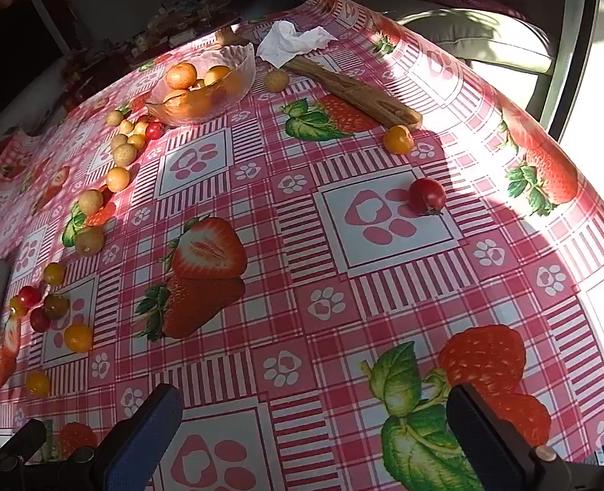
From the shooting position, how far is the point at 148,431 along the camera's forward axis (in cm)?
7.2

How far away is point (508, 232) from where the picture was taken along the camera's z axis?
6.24 inches

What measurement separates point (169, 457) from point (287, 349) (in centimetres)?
8.9

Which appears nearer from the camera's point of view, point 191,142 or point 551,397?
point 551,397

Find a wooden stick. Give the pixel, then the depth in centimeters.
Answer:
[352,88], 26.5 centimeters

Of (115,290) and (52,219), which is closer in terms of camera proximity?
(115,290)

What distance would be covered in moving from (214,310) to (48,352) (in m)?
0.168

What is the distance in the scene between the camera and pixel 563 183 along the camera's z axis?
135 mm

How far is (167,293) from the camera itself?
18.9 cm

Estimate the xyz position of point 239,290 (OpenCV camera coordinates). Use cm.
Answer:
(-3.6, 2.5, 17.7)

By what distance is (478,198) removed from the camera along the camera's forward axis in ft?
0.581

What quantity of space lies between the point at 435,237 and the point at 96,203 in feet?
0.951

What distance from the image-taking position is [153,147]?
0.304m

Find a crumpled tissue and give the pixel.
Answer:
[293,40]

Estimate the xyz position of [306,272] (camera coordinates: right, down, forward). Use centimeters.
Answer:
(0.3, 1.5, 17.5)

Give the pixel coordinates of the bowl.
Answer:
[203,83]

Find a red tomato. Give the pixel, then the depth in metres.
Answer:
[426,196], 0.168 metres

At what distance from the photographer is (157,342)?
0.557 feet

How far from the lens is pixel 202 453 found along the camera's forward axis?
0.416ft

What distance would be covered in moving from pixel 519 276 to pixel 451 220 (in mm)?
52

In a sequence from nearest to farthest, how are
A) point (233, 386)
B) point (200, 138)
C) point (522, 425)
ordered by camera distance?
point (522, 425) < point (233, 386) < point (200, 138)
